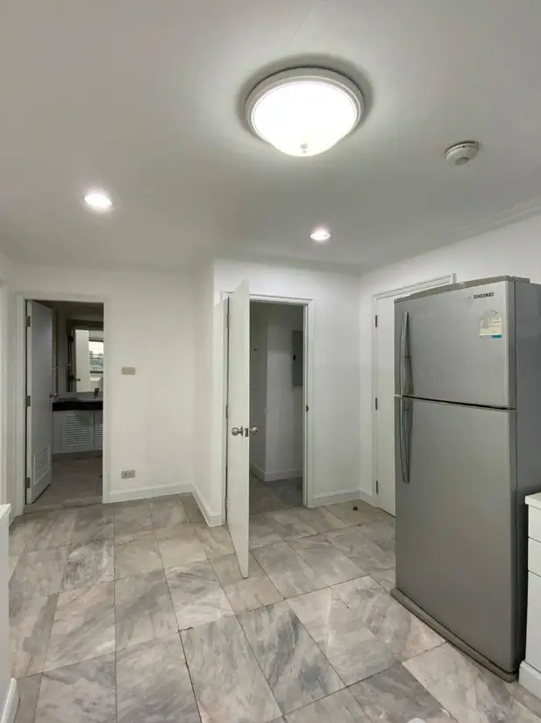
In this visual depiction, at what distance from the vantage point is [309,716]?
4.93 feet

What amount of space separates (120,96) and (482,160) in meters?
1.60

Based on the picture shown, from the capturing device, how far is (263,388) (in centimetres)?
458

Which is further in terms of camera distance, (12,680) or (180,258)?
(180,258)

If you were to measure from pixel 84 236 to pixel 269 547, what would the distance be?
2.80m

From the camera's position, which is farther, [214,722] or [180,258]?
[180,258]

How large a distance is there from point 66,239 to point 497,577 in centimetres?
349

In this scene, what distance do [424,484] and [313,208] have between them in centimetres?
177

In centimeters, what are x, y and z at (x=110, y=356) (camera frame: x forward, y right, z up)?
(369, -163, 5)

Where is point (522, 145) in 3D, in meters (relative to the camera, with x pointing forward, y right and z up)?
(1.56, 1.10, 0.95)

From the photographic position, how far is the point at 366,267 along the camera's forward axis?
3.62 metres

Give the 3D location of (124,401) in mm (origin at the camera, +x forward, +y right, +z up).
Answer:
(3748, -1514, -409)

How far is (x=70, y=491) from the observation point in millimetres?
4030

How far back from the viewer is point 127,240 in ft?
9.38

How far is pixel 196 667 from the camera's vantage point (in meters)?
1.74

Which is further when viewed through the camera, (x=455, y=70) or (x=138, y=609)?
(x=138, y=609)

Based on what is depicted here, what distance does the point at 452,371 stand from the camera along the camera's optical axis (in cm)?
188

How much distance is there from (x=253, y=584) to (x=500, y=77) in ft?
9.23

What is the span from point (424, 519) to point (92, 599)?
2042 millimetres

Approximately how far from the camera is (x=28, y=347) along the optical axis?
11.6 feet

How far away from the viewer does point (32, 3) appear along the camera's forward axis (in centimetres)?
94

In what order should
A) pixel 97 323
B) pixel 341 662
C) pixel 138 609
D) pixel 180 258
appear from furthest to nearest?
pixel 97 323, pixel 180 258, pixel 138 609, pixel 341 662

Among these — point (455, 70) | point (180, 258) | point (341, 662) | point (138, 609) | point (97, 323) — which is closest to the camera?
point (455, 70)
